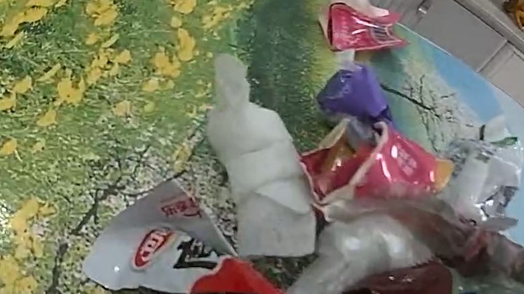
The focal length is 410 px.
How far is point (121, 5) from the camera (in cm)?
21.7
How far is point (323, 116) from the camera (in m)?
0.23
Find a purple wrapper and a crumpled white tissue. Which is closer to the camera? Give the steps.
Purple wrapper: at (351, 94), depth ~ 19.8 cm
Crumpled white tissue: at (257, 161), depth ~ 15.6 cm
Depths: 15.6 < 19.8
Answer: crumpled white tissue
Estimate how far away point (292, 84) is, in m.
0.23
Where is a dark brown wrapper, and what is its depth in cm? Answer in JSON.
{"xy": [412, 287], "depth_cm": 13.3}
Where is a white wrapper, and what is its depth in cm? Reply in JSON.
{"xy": [164, 248], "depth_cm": 13.2}
